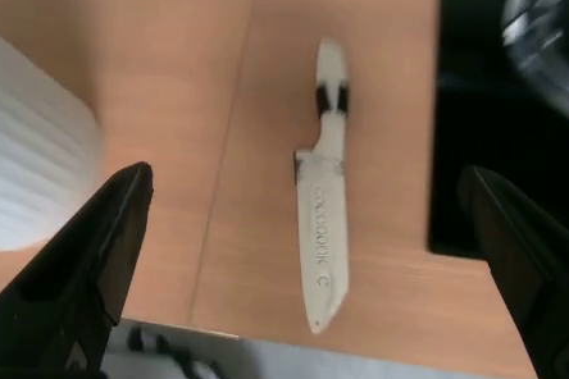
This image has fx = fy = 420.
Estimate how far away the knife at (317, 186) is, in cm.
37.7
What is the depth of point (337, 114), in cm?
40.5
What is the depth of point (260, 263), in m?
0.378
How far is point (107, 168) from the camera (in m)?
0.415
